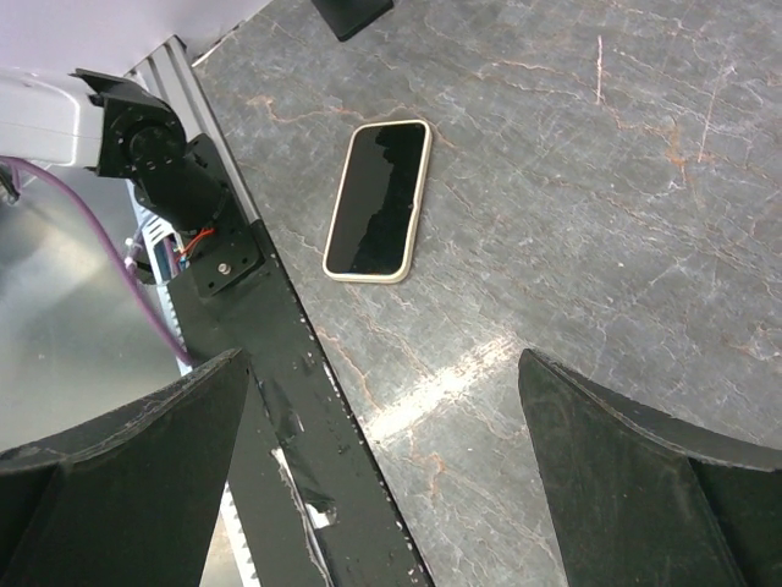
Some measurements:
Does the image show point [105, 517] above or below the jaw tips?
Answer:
below
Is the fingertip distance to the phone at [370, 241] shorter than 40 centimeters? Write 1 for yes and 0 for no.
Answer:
1
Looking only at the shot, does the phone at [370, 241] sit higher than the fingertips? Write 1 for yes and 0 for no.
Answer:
1
